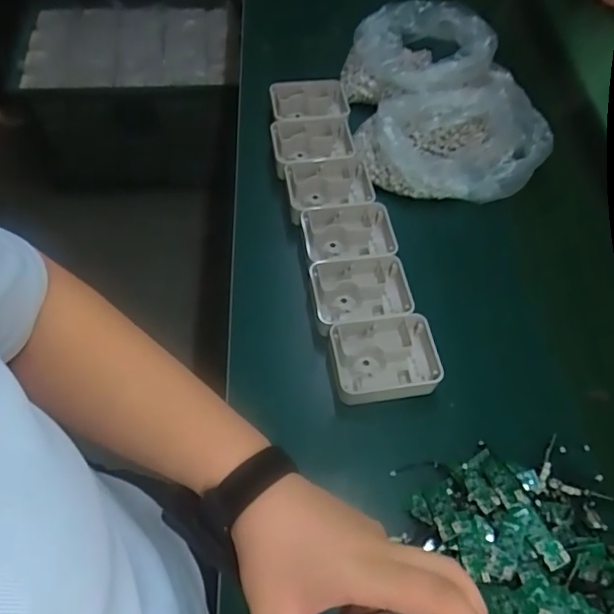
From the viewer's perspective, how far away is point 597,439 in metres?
0.66

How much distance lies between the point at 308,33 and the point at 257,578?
105.8 centimetres

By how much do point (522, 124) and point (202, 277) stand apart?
97.6 cm

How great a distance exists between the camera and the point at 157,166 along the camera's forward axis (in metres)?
1.61

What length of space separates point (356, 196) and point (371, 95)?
0.21 meters

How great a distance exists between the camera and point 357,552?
0.29 meters

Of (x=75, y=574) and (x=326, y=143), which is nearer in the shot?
(x=75, y=574)

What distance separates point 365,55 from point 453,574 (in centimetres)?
86.1

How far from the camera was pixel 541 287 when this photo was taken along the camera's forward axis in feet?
2.43

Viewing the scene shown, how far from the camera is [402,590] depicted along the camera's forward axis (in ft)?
0.94

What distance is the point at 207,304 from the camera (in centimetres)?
153.8

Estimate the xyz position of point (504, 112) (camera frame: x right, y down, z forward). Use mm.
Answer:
(299, -294, 800)

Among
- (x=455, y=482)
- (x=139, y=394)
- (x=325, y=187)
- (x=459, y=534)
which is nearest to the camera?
(x=139, y=394)

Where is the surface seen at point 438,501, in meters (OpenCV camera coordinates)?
(0.140, 0.206, 0.561)

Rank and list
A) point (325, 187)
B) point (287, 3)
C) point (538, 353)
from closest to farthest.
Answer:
point (538, 353), point (325, 187), point (287, 3)

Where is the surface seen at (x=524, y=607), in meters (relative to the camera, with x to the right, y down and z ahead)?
(0.195, 0.268, 0.472)

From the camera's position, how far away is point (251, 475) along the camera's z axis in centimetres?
32.8

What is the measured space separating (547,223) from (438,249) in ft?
0.51

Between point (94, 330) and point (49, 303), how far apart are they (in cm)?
3.3

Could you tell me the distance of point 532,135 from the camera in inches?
31.39

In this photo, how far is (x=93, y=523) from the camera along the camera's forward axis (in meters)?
0.24

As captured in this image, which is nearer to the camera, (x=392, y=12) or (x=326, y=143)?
(x=326, y=143)

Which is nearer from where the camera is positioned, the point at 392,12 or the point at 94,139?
the point at 392,12
